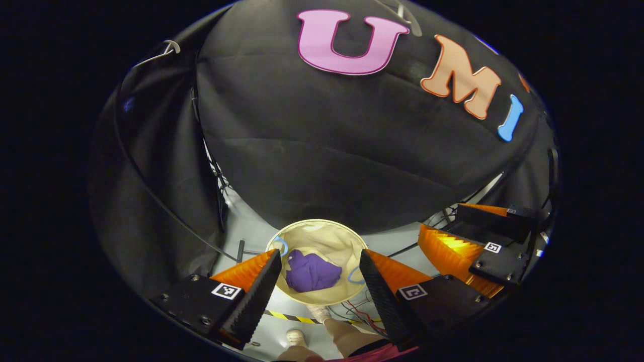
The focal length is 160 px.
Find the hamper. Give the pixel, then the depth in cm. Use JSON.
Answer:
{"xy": [327, 236], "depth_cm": 66.0}

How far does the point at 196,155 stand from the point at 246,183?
0.264 m

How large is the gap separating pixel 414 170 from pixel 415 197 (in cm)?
18.5

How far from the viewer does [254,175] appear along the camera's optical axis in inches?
24.12

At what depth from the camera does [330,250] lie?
2.398ft

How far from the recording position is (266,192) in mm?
692

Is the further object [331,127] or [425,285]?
[331,127]

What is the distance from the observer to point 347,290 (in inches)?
18.65

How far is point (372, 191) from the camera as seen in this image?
63.3 centimetres

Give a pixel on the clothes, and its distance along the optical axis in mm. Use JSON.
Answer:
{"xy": [312, 272], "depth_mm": 691}

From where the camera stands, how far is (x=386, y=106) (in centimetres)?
35.8

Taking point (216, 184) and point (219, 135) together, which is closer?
point (219, 135)

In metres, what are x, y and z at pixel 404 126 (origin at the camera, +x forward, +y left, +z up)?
(0.398, -0.243, 0.189)

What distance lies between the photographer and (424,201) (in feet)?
2.053

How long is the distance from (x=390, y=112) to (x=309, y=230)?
21.82 inches

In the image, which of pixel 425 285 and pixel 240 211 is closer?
pixel 425 285

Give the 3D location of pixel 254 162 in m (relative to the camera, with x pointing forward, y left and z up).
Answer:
(0.558, 0.246, 0.092)

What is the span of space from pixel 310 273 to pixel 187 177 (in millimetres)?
742

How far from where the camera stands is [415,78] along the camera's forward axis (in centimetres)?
26.6
